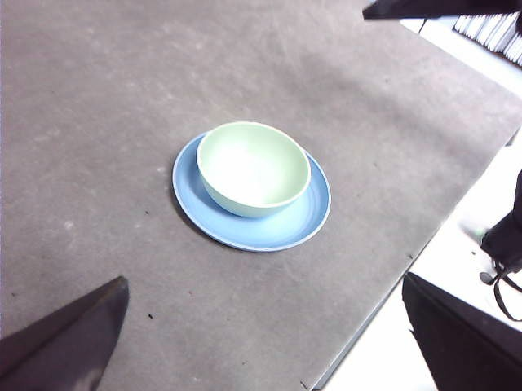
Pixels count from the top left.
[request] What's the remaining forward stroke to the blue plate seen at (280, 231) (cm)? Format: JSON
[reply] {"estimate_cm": 29.8}
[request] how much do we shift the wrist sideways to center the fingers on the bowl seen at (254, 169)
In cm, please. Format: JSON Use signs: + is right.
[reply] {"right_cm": -1.8}
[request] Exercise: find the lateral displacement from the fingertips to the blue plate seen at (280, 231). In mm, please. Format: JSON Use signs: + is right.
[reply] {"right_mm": 15}
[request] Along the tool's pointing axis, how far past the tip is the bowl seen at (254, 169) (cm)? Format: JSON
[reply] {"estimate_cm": 38.5}
